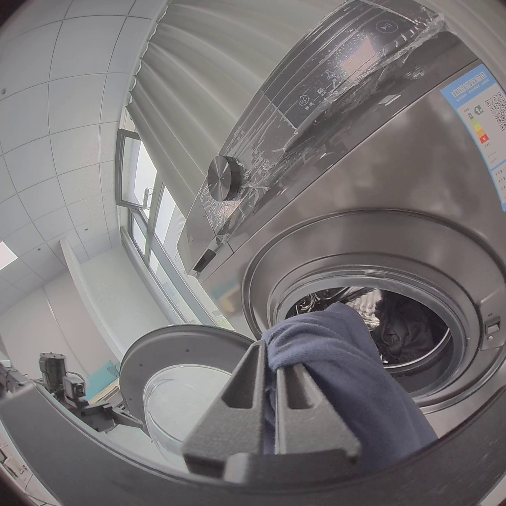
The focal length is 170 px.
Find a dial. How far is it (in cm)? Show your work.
Position in the image: (222, 178)
Edge pixels: (220, 202), (229, 156)
Size in the image = √((229 − 220)² + (202 − 156)²) = 47 px
Real size ≈ 5.8 cm
Distance from the camera = focal length × real size ÷ size in the image = 170 × 5.8 ÷ 47 = 21.0 cm
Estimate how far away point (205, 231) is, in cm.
28.6
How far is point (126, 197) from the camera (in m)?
2.311
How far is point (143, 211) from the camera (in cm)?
249.7
